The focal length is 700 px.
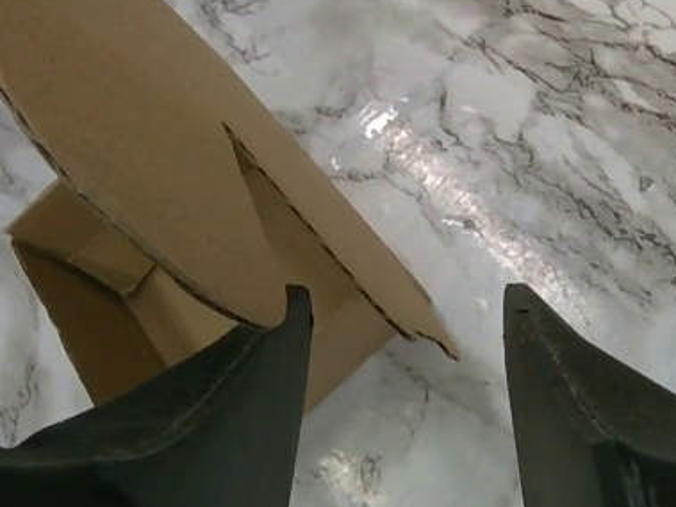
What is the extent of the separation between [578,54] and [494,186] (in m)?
0.068

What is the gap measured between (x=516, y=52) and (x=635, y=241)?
97 millimetres

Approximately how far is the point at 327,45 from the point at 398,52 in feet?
0.116

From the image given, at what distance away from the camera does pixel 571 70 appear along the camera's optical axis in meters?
0.278

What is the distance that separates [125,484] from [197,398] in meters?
0.027

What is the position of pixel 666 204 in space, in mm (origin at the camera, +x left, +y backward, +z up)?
(-124, -252, 18)

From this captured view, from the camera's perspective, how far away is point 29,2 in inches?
3.64

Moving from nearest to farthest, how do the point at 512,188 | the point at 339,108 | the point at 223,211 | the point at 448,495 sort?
the point at 223,211, the point at 448,495, the point at 512,188, the point at 339,108

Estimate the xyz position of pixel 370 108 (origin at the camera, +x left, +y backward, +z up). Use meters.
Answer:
(-0.015, -0.307, 0.064)

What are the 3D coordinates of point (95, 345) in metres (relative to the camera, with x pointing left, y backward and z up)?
(0.087, -0.269, -0.033)

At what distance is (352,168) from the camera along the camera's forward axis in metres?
0.302

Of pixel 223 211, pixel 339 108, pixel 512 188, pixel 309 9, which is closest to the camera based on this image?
pixel 223 211

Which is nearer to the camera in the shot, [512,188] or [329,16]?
[512,188]

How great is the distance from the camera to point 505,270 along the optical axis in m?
0.267

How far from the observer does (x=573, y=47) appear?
0.281 meters

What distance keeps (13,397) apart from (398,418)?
17.5cm

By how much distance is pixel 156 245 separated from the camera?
0.088 meters

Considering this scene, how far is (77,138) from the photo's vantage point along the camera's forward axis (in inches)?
3.36

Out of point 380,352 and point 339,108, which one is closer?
point 380,352

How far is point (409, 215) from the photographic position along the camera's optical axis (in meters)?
0.287

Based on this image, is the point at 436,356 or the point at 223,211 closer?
the point at 223,211

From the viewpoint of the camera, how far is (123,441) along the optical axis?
0.076 m

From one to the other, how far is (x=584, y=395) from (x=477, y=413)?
0.588 feet
